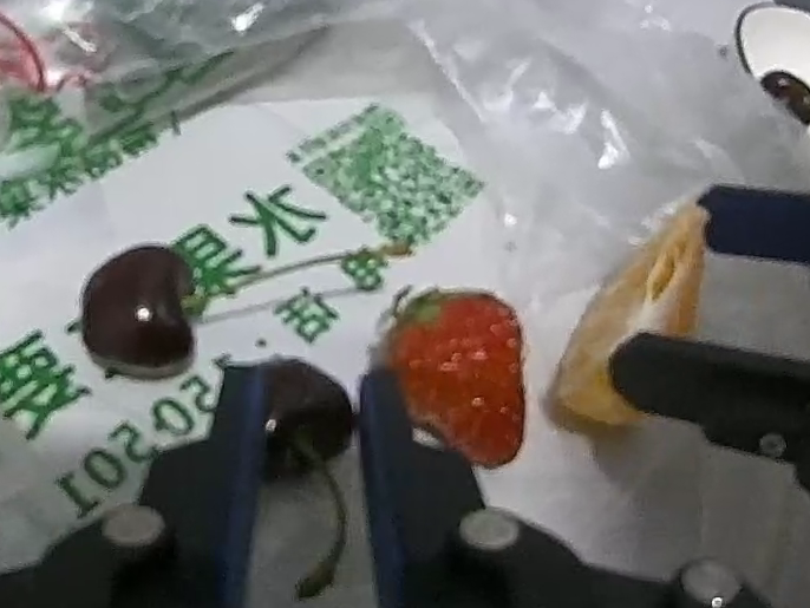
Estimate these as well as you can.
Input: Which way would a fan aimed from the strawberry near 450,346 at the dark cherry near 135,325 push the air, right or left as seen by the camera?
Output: left
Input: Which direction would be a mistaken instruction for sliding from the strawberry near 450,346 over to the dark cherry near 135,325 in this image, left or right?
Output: right
